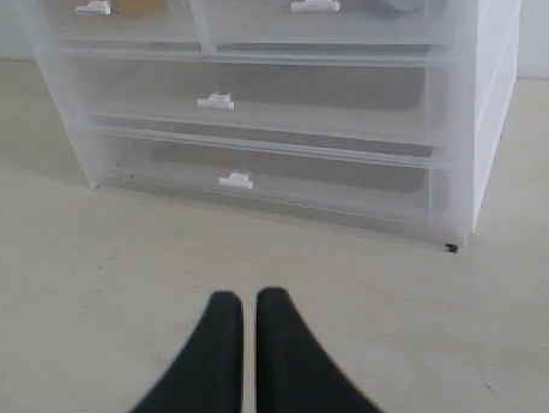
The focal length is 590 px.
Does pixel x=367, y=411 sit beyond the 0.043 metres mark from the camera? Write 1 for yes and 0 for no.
1
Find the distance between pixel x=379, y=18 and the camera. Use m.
0.348
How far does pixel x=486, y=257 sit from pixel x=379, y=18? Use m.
0.178
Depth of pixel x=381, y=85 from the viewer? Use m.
0.379
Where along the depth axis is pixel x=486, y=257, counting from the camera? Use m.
0.411
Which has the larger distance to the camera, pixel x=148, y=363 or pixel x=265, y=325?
pixel x=148, y=363
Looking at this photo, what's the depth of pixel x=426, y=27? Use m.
0.338
